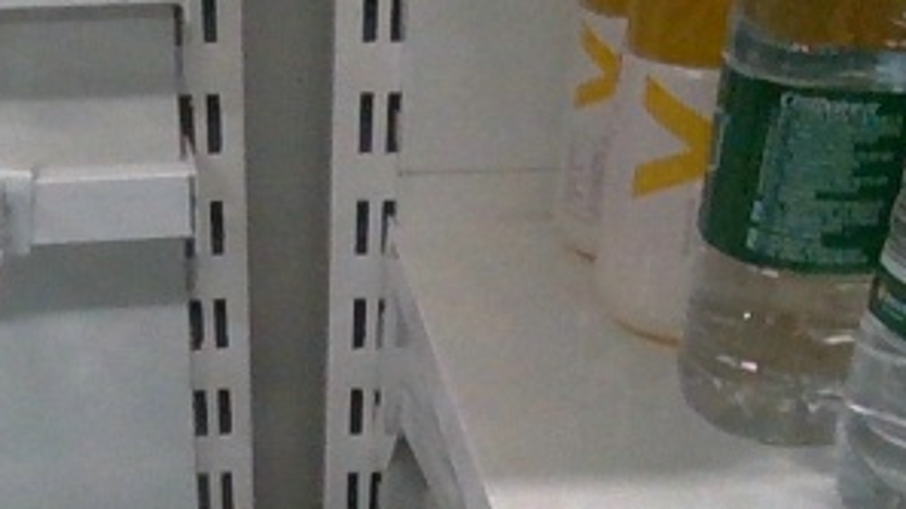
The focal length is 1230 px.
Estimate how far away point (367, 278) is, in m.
0.572
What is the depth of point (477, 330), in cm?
46.0
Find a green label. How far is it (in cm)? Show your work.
Location: (800, 184)
Edge pixels: (790, 270), (819, 90)
Size in pixels = sqrt((819 - 790)^2 + (270 - 90)^2) = 182 px
True size: about 5.2 cm
Depth = focal length * true size / size in pixels = 1230 * 5.2 / 182 = 35.1 cm
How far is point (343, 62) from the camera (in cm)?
52.1
